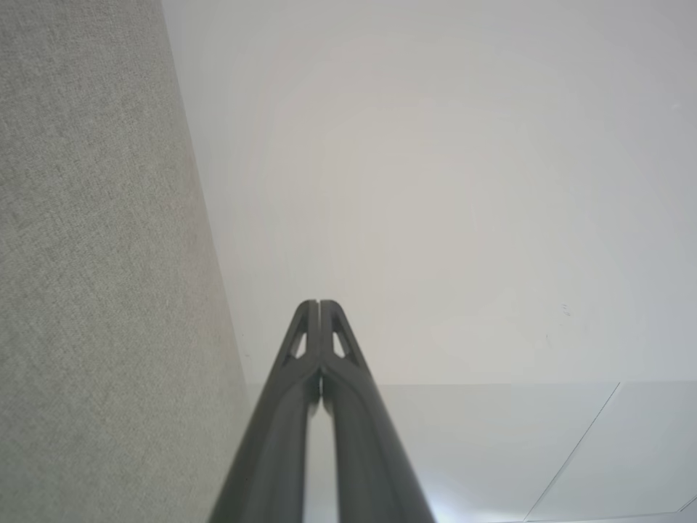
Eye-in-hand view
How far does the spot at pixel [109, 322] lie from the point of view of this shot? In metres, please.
0.196 m
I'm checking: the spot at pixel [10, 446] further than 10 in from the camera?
No
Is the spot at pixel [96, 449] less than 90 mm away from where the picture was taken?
No
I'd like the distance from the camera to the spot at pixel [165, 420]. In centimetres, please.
25.7 cm
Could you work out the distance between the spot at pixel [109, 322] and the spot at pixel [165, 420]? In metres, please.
0.103 m
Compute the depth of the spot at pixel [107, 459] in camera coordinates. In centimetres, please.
19.4 cm
